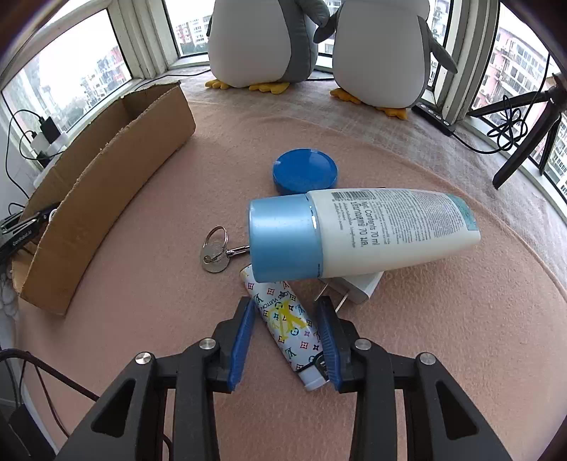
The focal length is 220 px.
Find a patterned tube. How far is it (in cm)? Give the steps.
Location: (292, 328)
Opposite edges: (271, 333), (306, 313)
Size in the image = sqrt((306 - 271)^2 + (333 - 313)^2) = 40 px
True size ≈ 2.2 cm
Depth = focal length * true size / size in the image = 220 * 2.2 / 40 = 12.1 cm
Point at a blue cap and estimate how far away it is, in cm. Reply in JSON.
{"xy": [286, 250], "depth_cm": 8.7}
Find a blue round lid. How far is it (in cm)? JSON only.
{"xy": [300, 170], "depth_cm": 15.8}
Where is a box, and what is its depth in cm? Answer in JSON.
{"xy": [113, 157], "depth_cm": 13.0}
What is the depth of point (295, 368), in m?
0.106
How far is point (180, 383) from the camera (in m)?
0.055
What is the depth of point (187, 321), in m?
0.127
